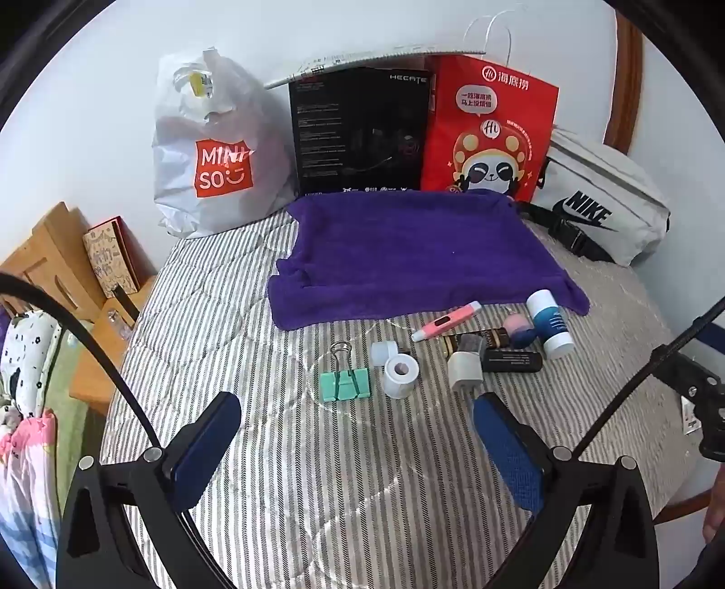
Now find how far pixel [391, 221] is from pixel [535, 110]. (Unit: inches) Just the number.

13.3

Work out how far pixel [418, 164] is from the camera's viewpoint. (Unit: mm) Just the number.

407

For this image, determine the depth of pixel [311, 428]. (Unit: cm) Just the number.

22.0

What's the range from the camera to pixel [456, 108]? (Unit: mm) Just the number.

316

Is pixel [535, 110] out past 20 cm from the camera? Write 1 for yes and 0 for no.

1

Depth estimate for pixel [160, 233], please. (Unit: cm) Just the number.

54.3

